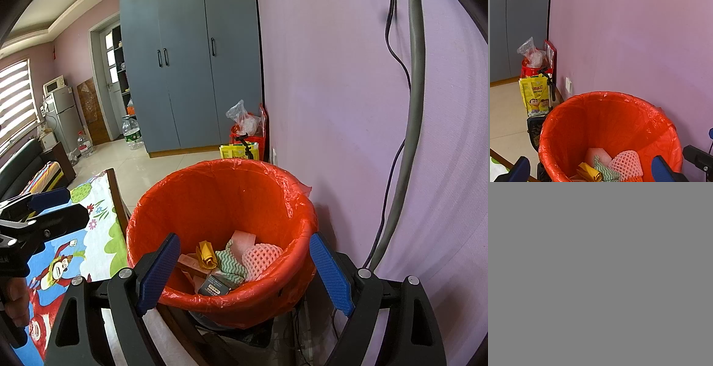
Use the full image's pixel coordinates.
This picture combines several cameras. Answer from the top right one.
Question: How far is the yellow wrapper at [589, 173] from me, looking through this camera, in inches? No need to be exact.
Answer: approx. 12 in

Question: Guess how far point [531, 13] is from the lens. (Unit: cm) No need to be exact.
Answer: approx. 124 cm

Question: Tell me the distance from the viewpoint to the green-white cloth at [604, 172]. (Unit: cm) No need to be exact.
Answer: approx. 33 cm

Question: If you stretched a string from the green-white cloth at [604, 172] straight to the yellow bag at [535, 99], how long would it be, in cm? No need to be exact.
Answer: approx. 89 cm

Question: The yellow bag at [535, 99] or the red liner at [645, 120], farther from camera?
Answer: the yellow bag

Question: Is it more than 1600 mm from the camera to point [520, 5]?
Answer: no

